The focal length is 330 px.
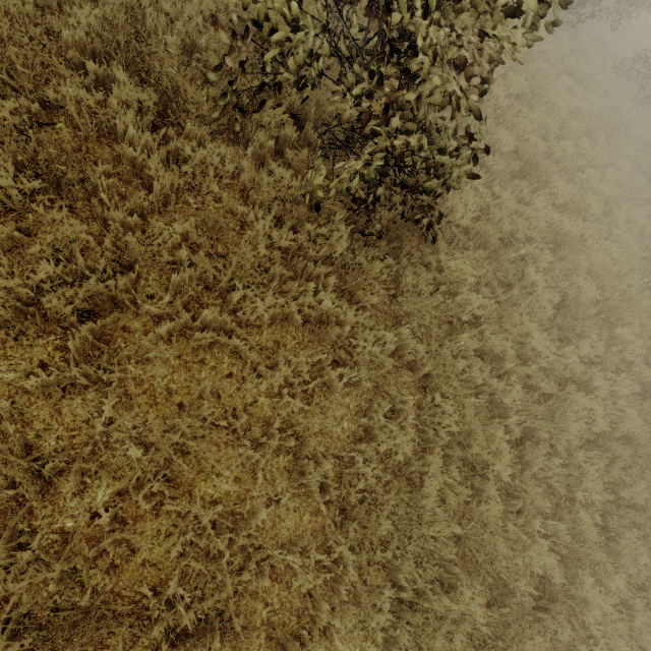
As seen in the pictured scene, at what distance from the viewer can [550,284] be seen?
5906 millimetres

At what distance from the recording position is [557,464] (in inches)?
192

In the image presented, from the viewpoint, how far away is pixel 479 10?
2760mm

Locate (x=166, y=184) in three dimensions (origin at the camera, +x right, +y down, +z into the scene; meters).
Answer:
(-1.66, -1.47, 3.39)

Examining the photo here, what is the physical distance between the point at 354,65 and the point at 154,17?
264 cm

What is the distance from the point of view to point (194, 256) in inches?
133

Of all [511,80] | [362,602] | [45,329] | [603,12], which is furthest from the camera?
[603,12]

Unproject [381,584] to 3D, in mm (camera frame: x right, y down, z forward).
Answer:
(566, 2594, 3262)

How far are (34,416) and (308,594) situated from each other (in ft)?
9.33

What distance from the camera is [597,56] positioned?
1302cm

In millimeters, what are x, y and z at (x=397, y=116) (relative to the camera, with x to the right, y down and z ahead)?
(686, -1999, 3113)

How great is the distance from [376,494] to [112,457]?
2375 mm

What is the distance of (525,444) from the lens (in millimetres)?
4715

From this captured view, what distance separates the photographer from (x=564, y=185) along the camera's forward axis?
725 centimetres

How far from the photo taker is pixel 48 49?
11.7 feet

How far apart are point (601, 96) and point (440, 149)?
1648 centimetres

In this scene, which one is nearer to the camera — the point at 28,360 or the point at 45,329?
the point at 28,360

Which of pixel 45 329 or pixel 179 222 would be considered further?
pixel 179 222

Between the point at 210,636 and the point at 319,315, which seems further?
the point at 319,315

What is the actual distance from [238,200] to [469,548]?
5062mm

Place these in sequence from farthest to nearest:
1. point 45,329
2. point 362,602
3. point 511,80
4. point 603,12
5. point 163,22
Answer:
1. point 603,12
2. point 511,80
3. point 163,22
4. point 362,602
5. point 45,329

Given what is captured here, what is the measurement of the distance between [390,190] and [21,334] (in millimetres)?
3864

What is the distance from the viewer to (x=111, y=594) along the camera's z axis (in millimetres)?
2459
